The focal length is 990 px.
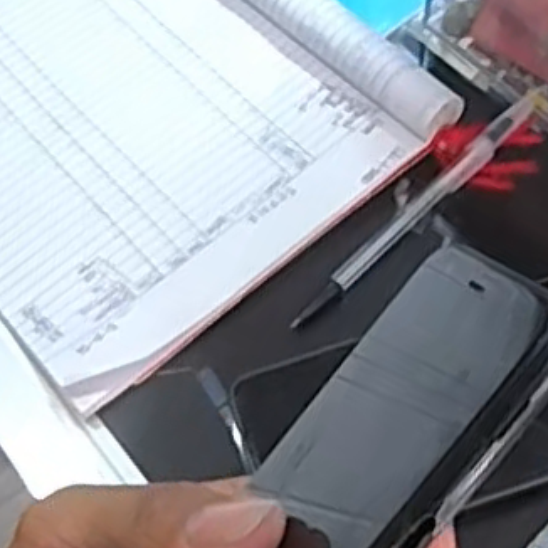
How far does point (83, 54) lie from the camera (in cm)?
49.6

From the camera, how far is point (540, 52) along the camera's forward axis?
44.4 centimetres

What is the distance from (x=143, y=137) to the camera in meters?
0.47

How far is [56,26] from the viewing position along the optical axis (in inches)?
19.87

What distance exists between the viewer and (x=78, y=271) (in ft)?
1.44

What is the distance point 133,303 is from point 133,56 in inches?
5.46

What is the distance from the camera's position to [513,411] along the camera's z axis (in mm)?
166

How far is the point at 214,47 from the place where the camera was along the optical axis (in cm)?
49.5

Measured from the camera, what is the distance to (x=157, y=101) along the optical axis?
1.578ft

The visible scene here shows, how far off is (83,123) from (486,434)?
35.0 cm

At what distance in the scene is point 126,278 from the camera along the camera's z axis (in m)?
0.43

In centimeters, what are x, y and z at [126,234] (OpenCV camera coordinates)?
(-6.6, -1.8, 44.6)

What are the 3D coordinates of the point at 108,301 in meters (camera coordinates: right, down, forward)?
(-0.072, 0.012, 0.431)

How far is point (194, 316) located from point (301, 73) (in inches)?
5.37

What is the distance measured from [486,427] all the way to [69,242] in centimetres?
30.9

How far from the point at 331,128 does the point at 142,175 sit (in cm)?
9.1

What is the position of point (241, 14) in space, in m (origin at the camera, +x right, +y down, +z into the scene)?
(-0.017, -0.133, 0.501)

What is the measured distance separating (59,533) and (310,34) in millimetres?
306
